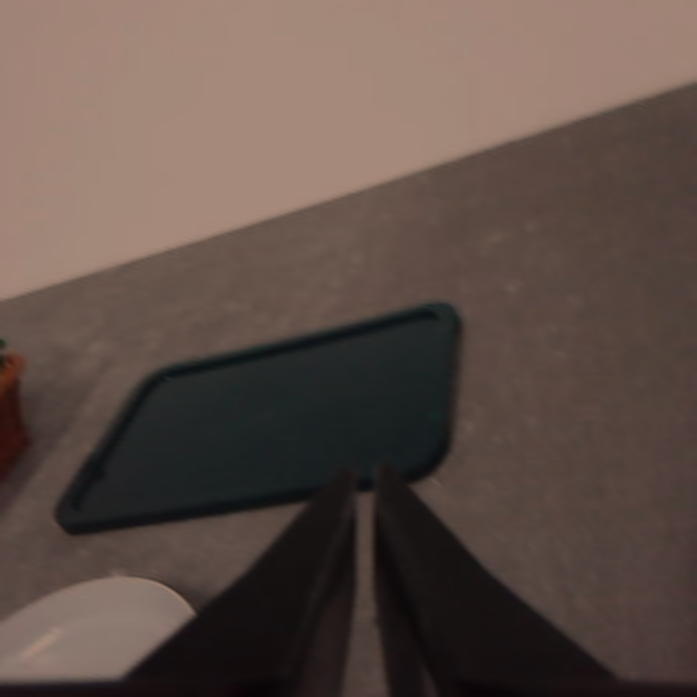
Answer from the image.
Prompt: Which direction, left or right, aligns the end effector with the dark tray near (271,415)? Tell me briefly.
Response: To bring the tool in line with the dark tray near (271,415), nudge it left.

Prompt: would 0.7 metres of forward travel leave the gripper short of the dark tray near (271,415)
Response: No

